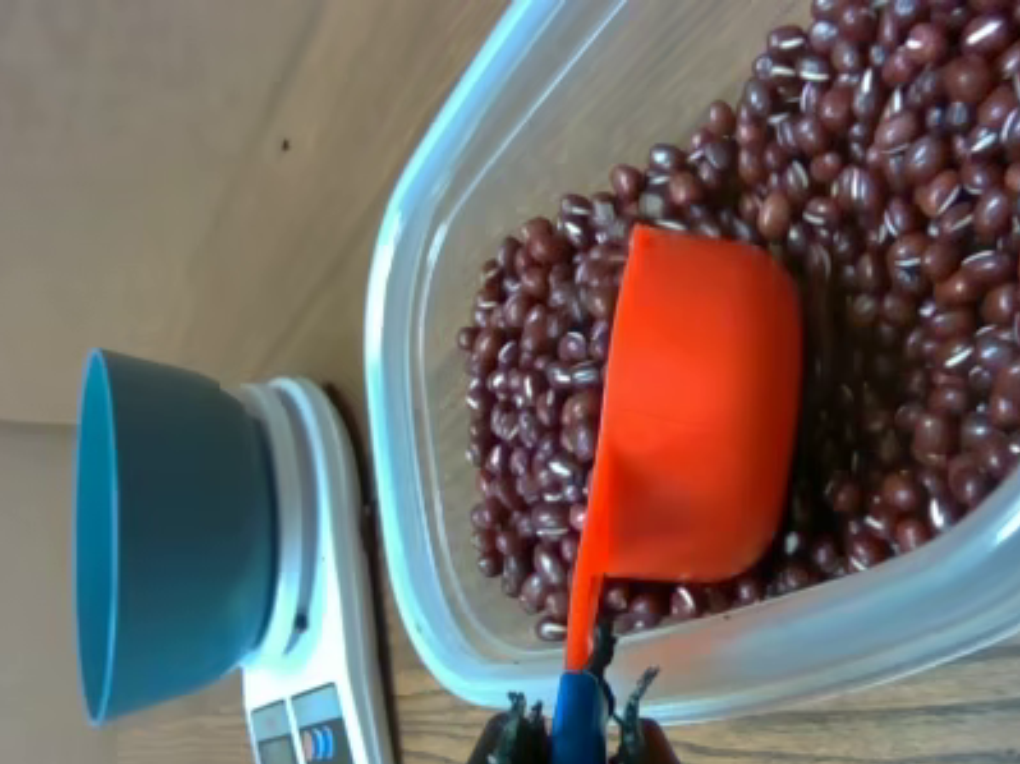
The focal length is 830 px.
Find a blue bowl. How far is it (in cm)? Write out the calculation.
Location: (175, 481)
Endpoints: (175, 369), (175, 696)
Apparent size = 696 - 369 = 327 px
Physical size ≈ 14.0 cm
Distance = focal length * physical size / apparent size = 830 * 14.0 / 327 = 35.5 cm
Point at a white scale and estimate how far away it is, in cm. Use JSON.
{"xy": [315, 701], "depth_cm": 37.4}
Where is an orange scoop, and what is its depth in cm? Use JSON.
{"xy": [701, 382], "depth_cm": 12.6}
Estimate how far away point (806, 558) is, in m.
0.147
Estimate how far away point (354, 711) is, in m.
0.346
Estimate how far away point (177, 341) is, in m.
0.759
